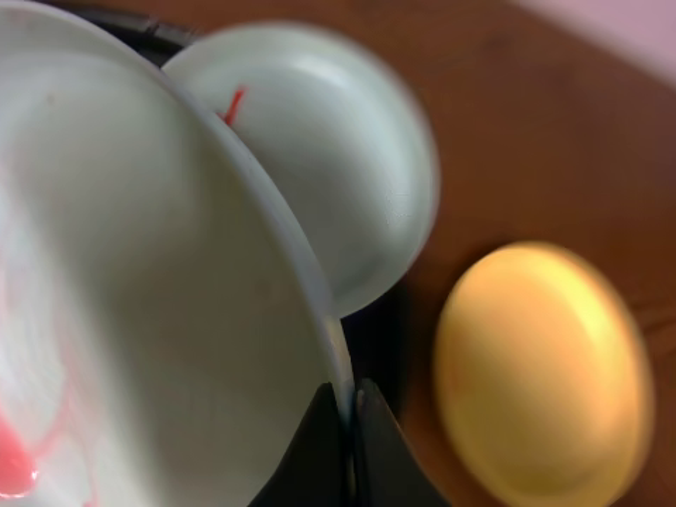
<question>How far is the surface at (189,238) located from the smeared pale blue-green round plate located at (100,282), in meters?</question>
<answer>0.034 meters</answer>
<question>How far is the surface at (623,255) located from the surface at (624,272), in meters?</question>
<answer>0.017 meters</answer>
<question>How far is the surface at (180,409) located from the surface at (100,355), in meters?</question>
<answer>0.029 meters</answer>
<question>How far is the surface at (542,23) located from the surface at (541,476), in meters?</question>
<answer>0.438 meters</answer>
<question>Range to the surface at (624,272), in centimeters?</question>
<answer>41.6 centimeters</answer>
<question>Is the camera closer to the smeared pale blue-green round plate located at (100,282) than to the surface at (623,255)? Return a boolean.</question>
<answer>true</answer>
